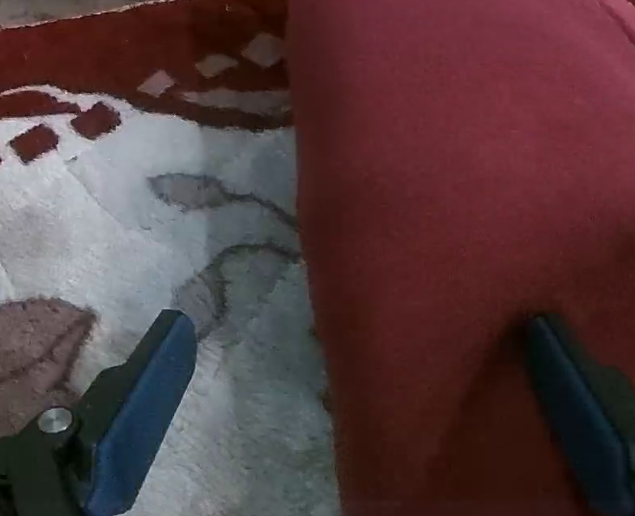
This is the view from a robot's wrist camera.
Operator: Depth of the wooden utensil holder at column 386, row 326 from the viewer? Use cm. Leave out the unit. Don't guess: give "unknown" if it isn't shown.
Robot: unknown
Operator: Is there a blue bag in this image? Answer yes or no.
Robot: No
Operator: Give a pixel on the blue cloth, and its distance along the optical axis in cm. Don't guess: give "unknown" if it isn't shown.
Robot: unknown
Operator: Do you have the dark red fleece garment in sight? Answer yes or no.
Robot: Yes
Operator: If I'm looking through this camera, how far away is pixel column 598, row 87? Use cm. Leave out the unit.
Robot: 13.9
